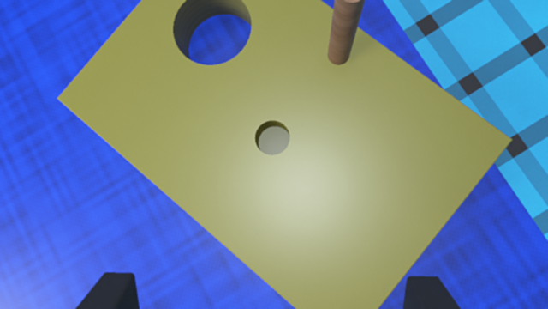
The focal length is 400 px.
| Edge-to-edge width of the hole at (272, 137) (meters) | 0.016 |
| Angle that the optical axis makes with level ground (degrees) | 81 |
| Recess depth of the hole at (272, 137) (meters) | 0.014 |
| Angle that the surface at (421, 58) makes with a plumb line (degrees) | 86 |
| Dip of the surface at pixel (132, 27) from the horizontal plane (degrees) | 0 |
